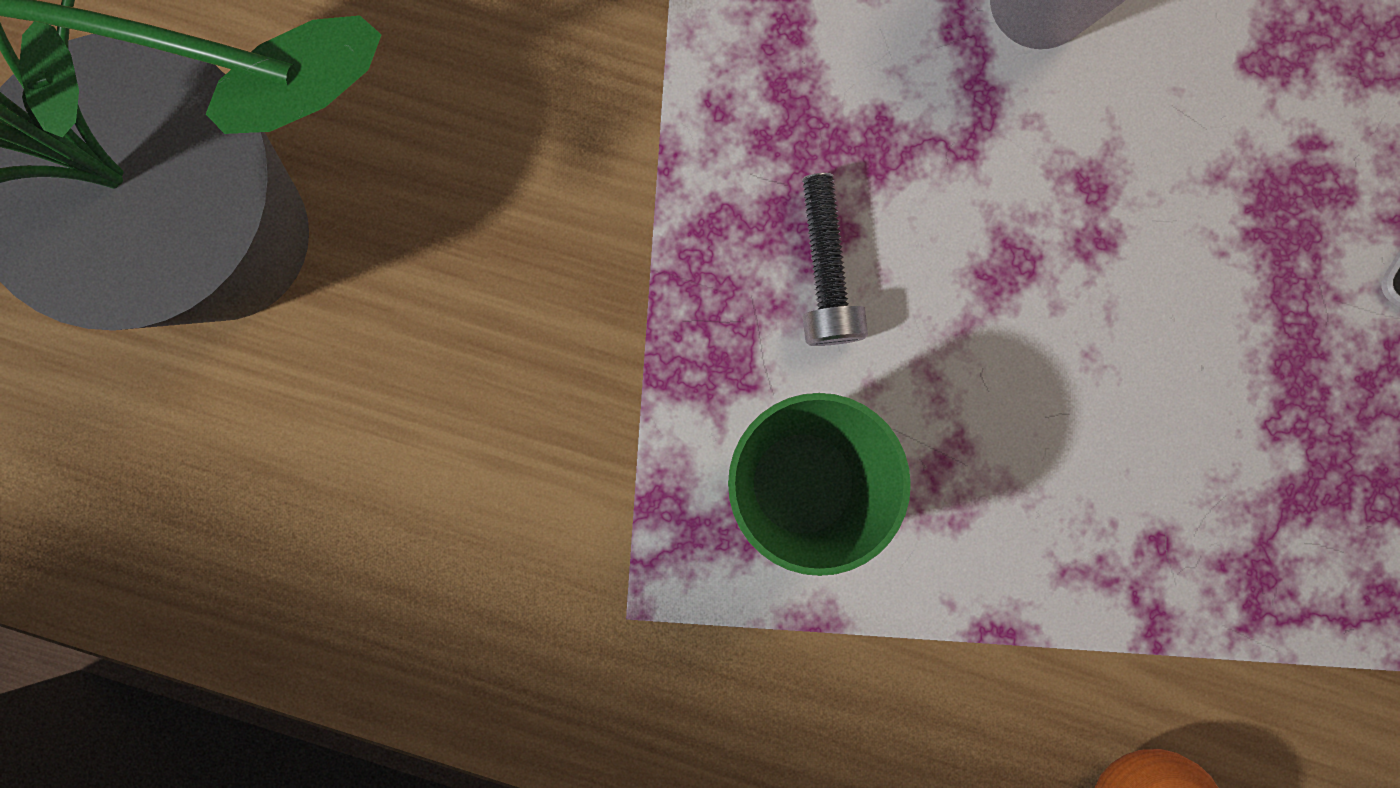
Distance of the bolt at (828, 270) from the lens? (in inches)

It's roughly 23.2 inches from the lens.

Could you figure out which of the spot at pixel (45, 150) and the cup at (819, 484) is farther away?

The cup at (819, 484) is the more distant one.

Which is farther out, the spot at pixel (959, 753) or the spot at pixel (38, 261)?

The spot at pixel (959, 753) is the more distant one.

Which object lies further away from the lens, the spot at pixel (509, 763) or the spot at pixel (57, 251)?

The spot at pixel (509, 763) is farther.

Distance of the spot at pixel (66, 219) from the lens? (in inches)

Roughly 19.6 inches.

